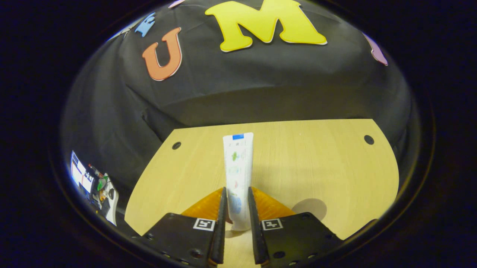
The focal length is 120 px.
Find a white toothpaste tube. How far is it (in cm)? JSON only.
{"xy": [238, 163], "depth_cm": 13.3}
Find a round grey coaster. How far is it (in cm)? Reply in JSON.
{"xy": [310, 207], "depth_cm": 20.1}
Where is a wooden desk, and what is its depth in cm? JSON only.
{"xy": [316, 163], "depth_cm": 29.1}
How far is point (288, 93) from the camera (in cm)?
38.3
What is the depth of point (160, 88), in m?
0.522
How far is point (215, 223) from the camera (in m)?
0.064
